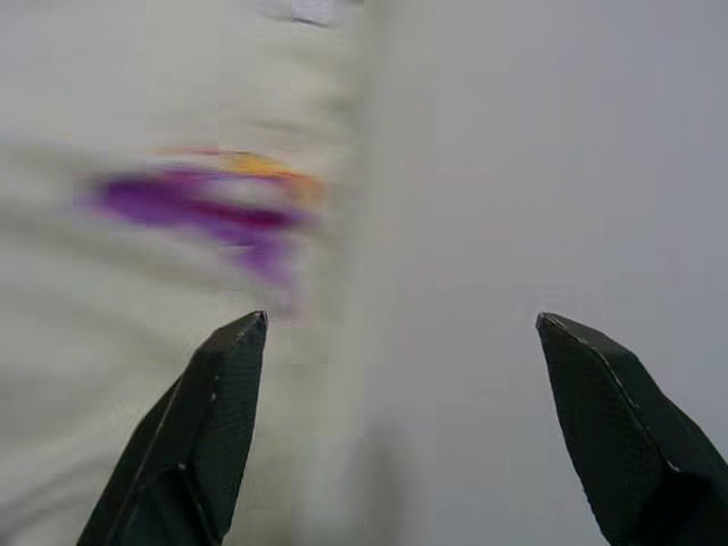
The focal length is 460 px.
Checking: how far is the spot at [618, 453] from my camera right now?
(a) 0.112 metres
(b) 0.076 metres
(b) 0.076 metres
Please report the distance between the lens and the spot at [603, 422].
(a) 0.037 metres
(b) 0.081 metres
(b) 0.081 metres
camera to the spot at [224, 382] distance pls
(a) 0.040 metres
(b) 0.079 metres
(b) 0.079 metres
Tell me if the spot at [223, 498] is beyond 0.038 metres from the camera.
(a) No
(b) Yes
(b) Yes
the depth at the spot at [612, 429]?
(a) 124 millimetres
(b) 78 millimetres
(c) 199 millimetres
(b) 78 millimetres
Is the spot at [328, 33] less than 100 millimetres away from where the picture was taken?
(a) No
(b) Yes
(a) No
